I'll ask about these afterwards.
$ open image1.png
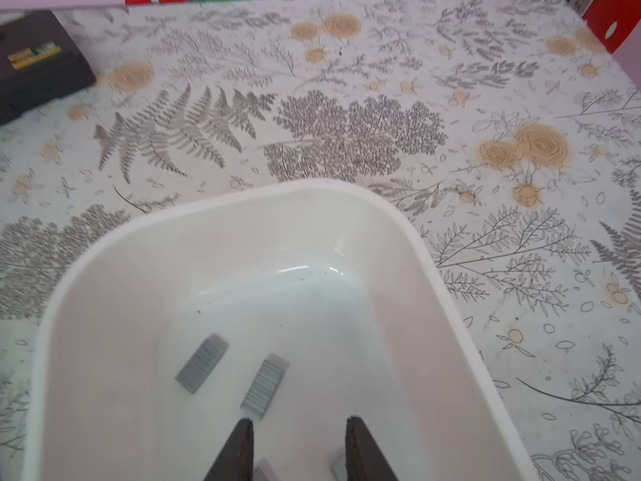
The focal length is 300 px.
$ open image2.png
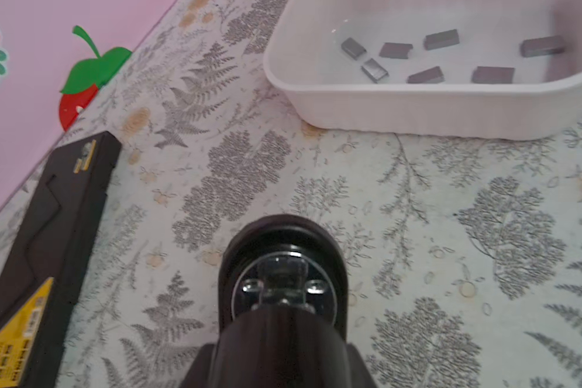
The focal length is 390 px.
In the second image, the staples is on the right.
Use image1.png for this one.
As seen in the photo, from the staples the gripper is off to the right.
